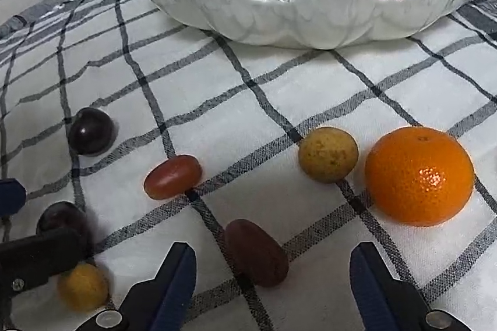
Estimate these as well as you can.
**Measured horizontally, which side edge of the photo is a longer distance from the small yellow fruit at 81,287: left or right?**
Right.

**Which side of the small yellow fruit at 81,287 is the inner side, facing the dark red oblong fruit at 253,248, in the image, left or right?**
Right.

